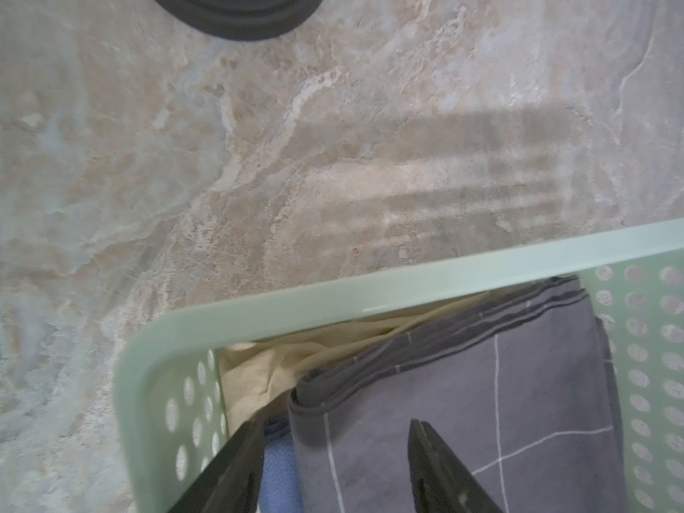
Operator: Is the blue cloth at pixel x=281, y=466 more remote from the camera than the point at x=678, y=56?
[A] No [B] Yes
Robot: A
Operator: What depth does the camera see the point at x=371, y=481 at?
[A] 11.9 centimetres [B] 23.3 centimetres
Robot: A
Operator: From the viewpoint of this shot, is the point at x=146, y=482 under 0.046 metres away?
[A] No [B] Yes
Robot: A
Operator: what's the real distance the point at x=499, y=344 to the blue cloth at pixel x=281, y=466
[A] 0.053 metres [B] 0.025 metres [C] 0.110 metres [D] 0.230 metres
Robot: C
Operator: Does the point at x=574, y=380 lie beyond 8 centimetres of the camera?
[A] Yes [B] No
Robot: A
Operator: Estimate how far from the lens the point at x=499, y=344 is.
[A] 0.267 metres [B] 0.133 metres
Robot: B
